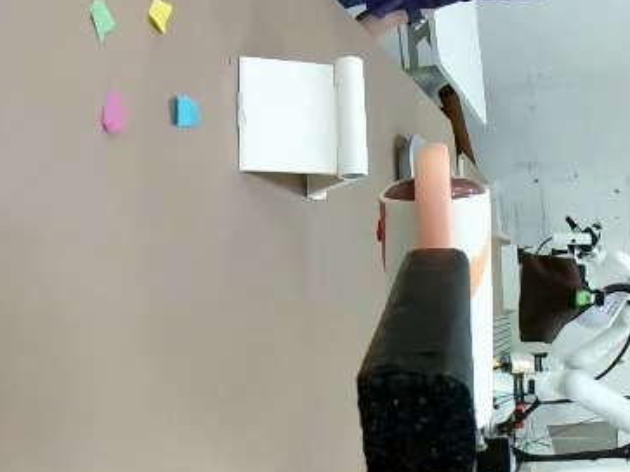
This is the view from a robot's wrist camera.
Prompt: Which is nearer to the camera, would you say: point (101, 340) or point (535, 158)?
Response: point (101, 340)

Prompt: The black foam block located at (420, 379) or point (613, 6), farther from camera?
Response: point (613, 6)

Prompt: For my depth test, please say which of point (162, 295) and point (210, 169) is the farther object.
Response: point (210, 169)

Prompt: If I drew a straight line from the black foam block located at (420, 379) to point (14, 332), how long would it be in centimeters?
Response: 28 cm

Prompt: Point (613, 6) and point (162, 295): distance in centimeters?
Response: 348 cm

